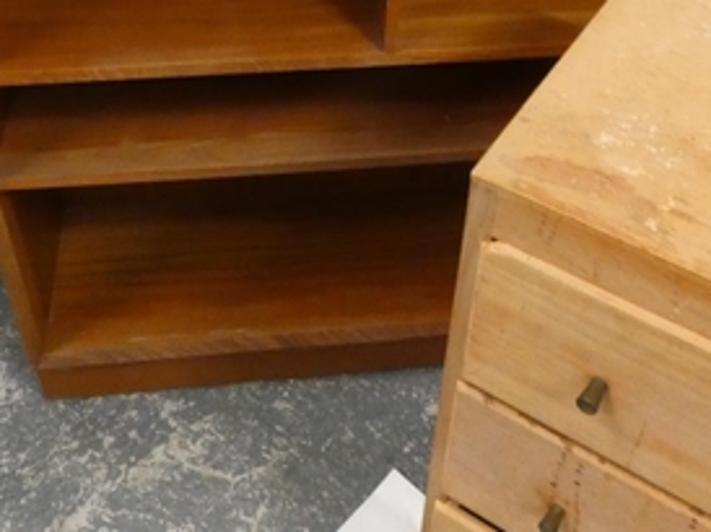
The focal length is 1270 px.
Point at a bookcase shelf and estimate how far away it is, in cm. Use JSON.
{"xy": [255, 123], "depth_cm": 134.4}
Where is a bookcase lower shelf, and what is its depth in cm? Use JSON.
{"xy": [247, 276], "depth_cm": 150.7}
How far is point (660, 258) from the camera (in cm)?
85.7
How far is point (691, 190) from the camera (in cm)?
88.9
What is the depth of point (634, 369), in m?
0.91
